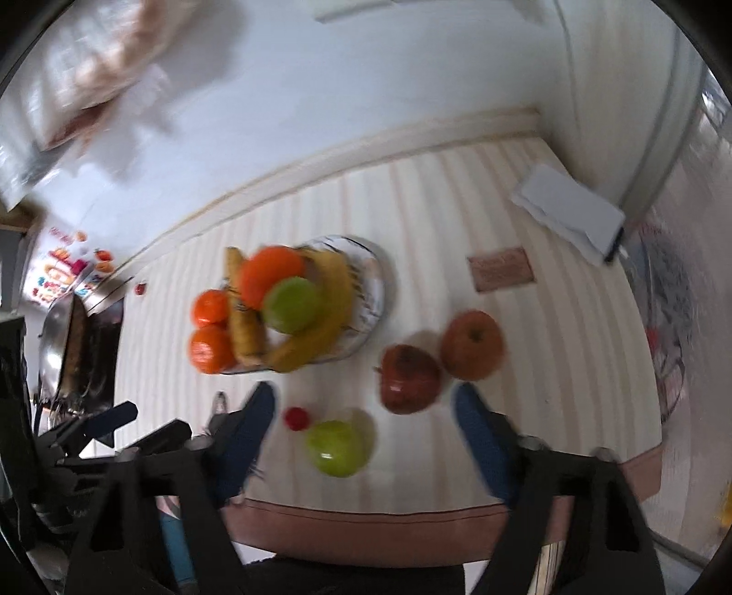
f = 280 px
What width must the gripper clear to close on the bruised red apple at [410, 372]? around 0.052 m
Teleop here, how wide is the green apple at [291, 308] so I can set the jaws? around 0.060 m
The brown plaque at [502, 269] — depth? around 0.289 m
distance from camera to the bruised red apple at [410, 372]? around 0.228 m
Depth reading at the striped cloth at [575, 383]? around 0.224 m
